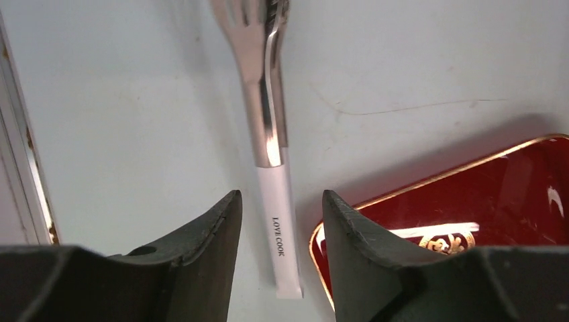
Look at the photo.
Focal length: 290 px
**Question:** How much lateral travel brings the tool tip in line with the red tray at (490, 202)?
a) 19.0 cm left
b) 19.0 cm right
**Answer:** b) 19.0 cm right

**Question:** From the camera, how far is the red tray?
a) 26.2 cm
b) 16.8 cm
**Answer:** a) 26.2 cm

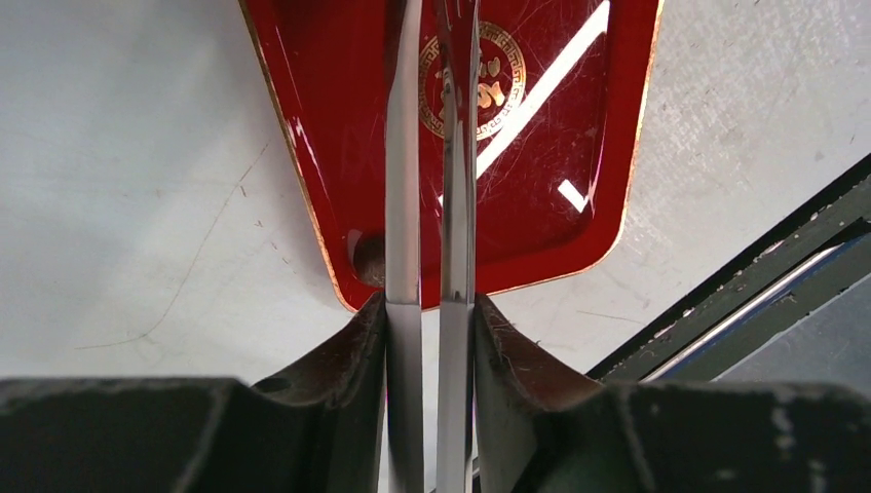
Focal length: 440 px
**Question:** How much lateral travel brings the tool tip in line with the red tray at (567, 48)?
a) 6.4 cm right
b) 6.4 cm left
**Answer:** a) 6.4 cm right

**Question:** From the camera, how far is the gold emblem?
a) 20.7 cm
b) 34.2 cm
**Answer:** a) 20.7 cm

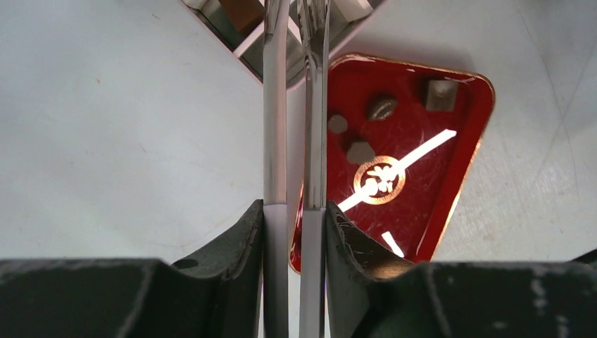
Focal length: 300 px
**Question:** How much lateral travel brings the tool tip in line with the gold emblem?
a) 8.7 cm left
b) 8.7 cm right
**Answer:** b) 8.7 cm right

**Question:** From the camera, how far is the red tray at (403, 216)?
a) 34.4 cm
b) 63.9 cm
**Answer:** a) 34.4 cm

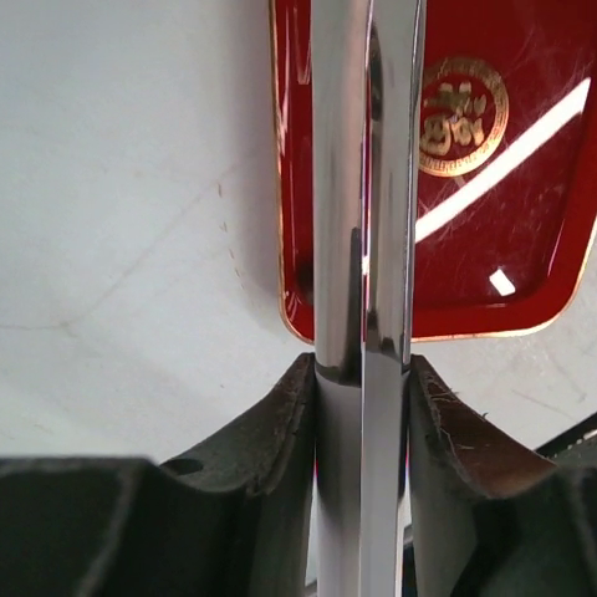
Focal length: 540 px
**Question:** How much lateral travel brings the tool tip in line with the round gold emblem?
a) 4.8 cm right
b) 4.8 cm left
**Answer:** a) 4.8 cm right

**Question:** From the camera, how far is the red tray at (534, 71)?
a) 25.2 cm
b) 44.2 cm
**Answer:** a) 25.2 cm

